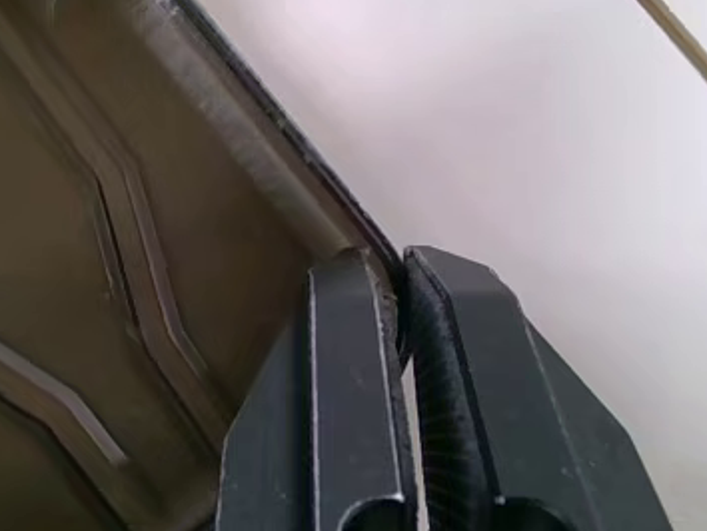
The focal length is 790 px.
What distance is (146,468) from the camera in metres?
0.090

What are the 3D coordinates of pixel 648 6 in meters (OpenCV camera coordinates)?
(0.044, -0.039, 0.121)

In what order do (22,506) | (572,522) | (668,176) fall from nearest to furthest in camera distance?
1. (572,522)
2. (22,506)
3. (668,176)

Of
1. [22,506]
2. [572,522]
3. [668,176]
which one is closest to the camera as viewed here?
[572,522]

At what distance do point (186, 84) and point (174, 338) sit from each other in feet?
0.108

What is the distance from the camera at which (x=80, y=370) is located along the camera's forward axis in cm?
9.1

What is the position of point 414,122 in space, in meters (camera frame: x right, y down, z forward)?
(0.009, -0.021, 0.115)

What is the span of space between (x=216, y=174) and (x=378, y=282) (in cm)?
2.8

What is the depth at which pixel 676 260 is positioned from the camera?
11.3 cm

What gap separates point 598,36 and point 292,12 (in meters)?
0.046

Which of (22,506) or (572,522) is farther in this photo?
(22,506)

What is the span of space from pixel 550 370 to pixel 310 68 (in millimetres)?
64

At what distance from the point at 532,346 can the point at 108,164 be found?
0.056 m

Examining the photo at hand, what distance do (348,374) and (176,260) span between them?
3.6cm

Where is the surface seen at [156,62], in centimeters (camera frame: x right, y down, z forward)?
(-2.6, -2.7, 10.0)

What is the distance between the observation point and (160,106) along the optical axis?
9.9 cm

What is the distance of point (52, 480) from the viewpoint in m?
0.087

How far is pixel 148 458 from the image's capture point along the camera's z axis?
0.091m

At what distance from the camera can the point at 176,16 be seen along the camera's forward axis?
10.2cm

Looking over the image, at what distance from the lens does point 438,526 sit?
0.231 feet

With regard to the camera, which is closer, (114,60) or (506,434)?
(506,434)

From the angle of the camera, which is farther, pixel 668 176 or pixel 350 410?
pixel 668 176

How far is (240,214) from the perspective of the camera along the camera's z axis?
0.320 feet
